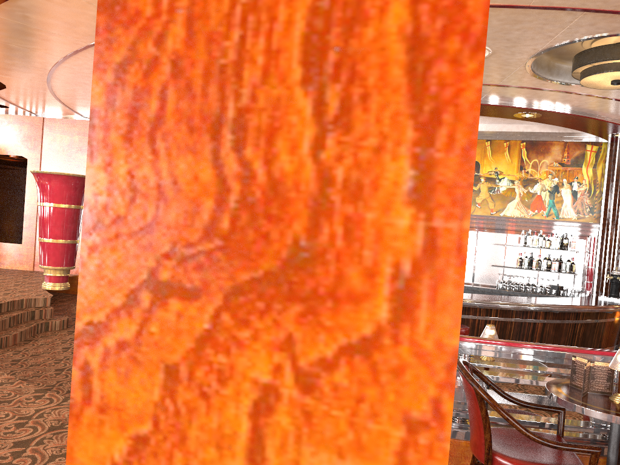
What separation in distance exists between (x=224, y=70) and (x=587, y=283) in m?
9.66

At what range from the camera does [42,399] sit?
390 centimetres

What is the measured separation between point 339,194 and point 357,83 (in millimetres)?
91

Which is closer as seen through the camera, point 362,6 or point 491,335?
point 362,6

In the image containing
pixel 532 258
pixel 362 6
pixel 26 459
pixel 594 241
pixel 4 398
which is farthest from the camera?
pixel 532 258

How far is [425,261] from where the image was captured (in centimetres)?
43

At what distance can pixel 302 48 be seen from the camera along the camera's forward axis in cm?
45

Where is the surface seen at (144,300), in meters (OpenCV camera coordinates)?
(-0.15, 0.05, 0.48)

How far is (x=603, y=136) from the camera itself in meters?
8.28

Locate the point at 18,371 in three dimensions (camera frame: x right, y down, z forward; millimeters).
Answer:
(-3125, 1410, 5755)

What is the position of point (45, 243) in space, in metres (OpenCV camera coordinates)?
(-1.69, 0.02, 3.42)

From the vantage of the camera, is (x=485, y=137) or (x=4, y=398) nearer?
(x=4, y=398)

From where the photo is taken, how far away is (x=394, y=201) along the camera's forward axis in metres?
0.43

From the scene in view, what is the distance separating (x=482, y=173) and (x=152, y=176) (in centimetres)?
956

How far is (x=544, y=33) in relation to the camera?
457 centimetres

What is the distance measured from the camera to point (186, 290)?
47 centimetres

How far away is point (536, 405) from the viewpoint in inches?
112

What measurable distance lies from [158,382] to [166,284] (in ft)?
0.29

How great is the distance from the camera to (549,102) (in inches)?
268

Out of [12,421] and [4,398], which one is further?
[4,398]

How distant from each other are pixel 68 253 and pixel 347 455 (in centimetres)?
342

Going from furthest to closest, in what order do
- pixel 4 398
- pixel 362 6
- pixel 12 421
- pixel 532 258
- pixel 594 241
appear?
pixel 532 258 > pixel 594 241 > pixel 4 398 > pixel 12 421 > pixel 362 6

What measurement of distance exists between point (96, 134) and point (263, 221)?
6.9 inches
